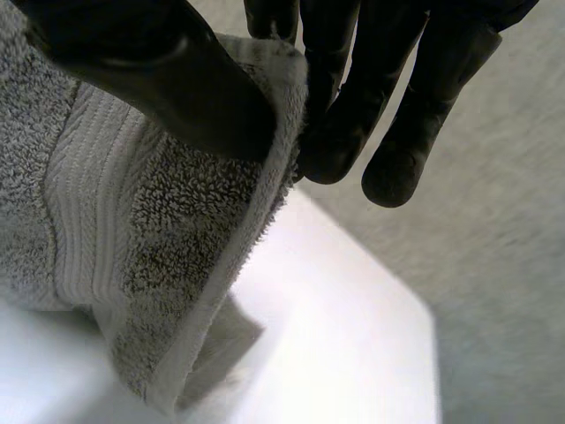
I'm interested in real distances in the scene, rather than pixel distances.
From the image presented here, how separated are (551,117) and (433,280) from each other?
0.364 meters

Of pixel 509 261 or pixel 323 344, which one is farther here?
pixel 509 261

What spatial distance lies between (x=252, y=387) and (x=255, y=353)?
3.6 cm

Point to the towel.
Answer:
(133, 230)

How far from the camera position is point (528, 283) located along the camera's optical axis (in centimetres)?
66.4

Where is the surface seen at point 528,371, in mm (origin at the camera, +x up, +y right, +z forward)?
(-331, 507, 702)

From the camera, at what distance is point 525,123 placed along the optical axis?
60.3cm

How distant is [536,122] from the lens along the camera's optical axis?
59.7cm

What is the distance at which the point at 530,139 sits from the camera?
0.606m

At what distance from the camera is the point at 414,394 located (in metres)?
0.474

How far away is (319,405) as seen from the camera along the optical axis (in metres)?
0.350

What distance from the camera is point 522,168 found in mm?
621

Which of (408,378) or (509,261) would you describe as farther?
(509,261)

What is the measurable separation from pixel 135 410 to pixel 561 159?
2.383ft

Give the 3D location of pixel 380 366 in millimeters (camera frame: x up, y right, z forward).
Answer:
(-212, 136, 468)

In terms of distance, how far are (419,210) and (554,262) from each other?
25.5cm

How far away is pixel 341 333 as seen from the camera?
0.465 metres

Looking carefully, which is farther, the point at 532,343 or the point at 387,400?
the point at 532,343
